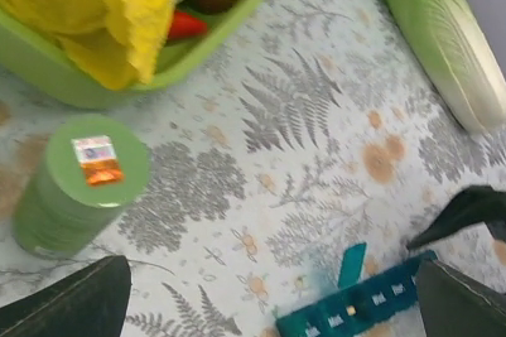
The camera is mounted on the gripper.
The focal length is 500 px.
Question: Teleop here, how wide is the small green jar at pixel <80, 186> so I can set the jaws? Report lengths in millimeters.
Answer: 44 mm

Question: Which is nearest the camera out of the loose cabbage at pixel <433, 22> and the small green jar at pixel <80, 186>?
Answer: The small green jar

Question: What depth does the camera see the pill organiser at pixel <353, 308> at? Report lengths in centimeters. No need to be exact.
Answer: 41 cm

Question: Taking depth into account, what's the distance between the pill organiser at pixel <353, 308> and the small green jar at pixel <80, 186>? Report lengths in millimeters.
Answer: 260 mm

